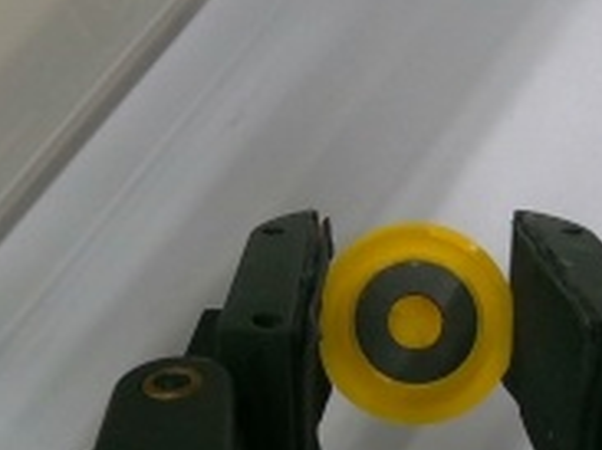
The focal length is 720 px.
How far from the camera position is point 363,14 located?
15.7 cm

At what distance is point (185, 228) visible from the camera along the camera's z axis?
0.480 feet

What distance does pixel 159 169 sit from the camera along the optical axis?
0.493 ft

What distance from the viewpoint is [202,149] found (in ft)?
0.495

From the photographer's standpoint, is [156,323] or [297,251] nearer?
[297,251]

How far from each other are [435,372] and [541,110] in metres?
0.077

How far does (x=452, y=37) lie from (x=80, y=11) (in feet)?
0.263

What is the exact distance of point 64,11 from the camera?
162mm

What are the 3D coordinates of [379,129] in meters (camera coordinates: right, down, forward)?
(0.017, -0.020, 0.149)

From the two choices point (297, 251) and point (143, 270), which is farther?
point (143, 270)

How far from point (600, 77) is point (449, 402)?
0.090 m

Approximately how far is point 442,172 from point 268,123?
0.037m

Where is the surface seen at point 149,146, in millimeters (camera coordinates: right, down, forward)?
(-31, -16, 152)

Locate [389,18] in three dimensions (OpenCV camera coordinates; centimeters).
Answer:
(2.0, -4.5, 15.6)

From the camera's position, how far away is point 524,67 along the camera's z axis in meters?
0.151

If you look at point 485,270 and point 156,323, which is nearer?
point 485,270

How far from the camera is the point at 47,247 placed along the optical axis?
14.7 centimetres

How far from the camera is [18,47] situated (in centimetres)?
16.0

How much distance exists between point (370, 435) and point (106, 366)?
0.052 meters

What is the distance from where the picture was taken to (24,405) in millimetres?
139
